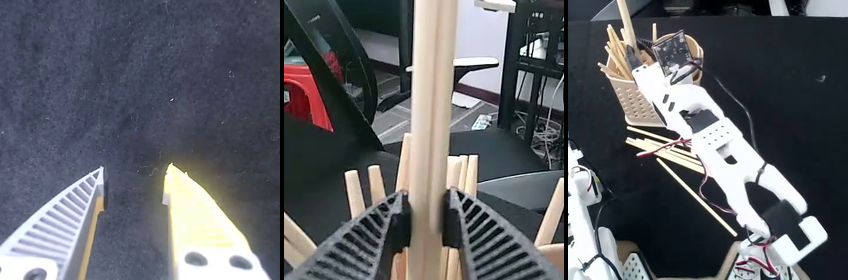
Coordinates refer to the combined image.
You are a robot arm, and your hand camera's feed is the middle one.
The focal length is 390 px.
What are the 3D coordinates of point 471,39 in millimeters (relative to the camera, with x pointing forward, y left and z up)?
(2025, -248, 523)

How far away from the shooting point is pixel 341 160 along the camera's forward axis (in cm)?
46.0

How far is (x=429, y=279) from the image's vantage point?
131 millimetres

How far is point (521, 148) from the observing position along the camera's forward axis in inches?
36.19

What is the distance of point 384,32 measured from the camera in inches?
83.94

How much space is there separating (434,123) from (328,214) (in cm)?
30.0

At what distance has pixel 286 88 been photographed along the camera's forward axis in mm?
1511

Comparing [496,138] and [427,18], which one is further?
[496,138]

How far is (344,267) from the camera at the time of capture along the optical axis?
3.66 inches

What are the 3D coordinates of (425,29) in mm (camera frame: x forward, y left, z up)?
(108, 0, 30)

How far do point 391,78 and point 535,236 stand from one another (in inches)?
84.08

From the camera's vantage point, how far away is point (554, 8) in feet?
3.534

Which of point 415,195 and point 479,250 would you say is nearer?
point 479,250

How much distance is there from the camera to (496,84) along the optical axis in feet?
6.768

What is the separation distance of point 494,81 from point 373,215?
2.018 meters

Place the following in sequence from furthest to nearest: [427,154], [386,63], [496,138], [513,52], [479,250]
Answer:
1. [386,63]
2. [513,52]
3. [496,138]
4. [427,154]
5. [479,250]

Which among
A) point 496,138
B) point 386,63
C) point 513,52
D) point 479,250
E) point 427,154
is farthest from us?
point 386,63

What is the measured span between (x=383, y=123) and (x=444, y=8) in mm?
1865

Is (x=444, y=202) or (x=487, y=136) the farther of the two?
(x=487, y=136)

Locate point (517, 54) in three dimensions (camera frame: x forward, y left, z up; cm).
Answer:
(119.2, -28.8, 26.5)

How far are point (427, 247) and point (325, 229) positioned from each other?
267 millimetres

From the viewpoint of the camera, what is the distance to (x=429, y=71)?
0.363 ft

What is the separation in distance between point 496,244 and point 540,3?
111.6cm
